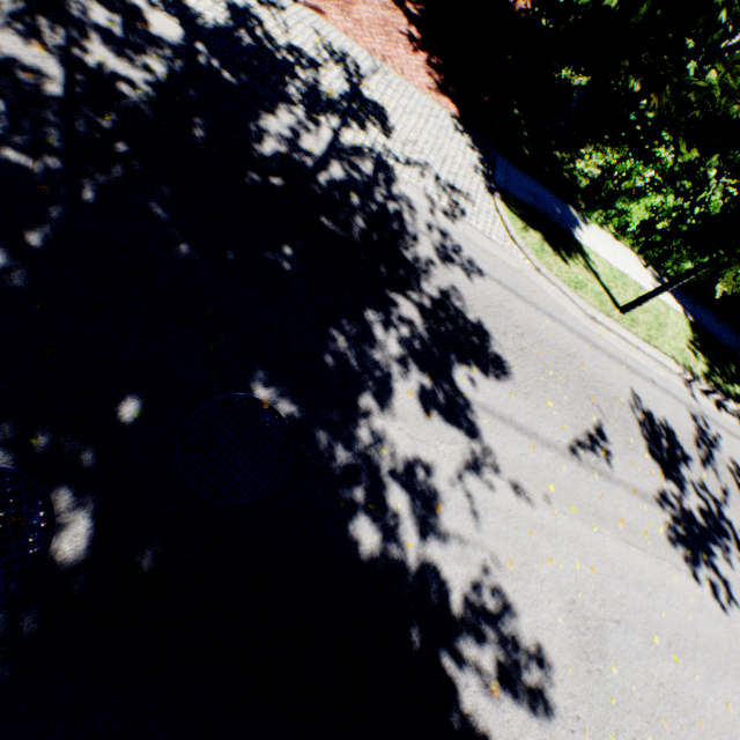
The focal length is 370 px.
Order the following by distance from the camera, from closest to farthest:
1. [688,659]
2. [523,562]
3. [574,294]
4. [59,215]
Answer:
1. [59,215]
2. [523,562]
3. [688,659]
4. [574,294]

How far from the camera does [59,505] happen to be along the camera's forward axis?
3164mm

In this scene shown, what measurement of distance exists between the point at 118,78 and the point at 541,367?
7.79 metres

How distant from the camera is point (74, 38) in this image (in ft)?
16.8

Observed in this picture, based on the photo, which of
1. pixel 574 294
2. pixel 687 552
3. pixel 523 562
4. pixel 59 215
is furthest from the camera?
pixel 574 294

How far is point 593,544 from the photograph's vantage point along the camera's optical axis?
17.8ft

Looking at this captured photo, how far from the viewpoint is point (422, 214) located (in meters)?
6.78

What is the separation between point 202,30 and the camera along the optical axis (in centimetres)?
624

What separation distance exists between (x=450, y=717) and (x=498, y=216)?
26.6 feet

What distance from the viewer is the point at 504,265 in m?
7.25

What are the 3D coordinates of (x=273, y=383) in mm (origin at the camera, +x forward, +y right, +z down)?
(4367, -1140, 157)

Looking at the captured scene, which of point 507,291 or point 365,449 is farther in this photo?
point 507,291

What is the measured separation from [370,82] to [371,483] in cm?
815

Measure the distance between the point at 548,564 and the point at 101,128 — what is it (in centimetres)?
817

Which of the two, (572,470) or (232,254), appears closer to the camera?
(232,254)

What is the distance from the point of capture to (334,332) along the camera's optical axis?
16.4 ft

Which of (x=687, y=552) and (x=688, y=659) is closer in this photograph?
(x=688, y=659)

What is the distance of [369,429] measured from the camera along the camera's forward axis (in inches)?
183

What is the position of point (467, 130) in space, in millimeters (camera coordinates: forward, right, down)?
(8828, 2331, -5724)

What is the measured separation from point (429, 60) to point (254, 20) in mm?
4373

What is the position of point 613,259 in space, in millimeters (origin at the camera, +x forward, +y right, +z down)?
(9125, 6003, -2723)

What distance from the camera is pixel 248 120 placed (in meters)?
5.89

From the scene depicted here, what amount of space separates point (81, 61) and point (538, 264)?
807 centimetres
